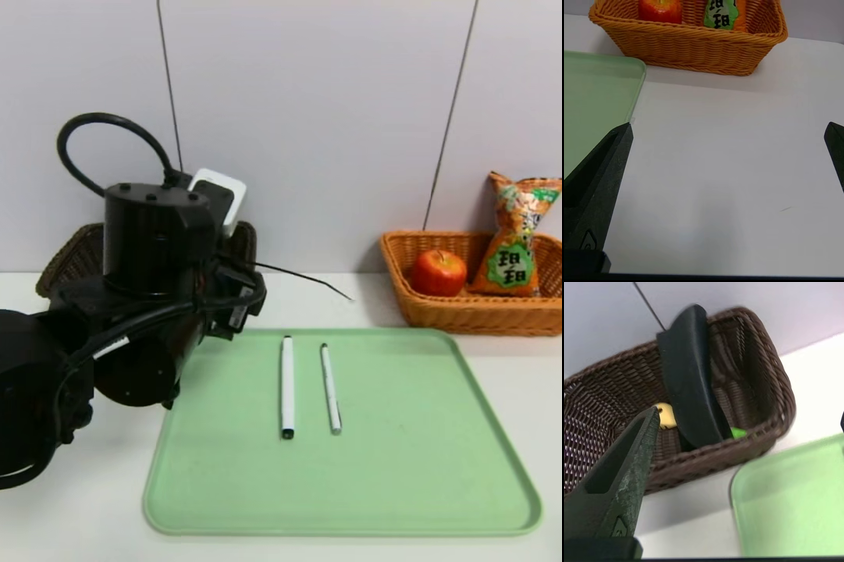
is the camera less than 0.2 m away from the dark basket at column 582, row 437 no
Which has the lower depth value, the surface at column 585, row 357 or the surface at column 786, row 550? the surface at column 786, row 550
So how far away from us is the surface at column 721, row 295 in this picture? 0.303 m
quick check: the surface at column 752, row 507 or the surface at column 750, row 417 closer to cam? the surface at column 752, row 507
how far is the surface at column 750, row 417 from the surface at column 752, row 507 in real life 0.114 m
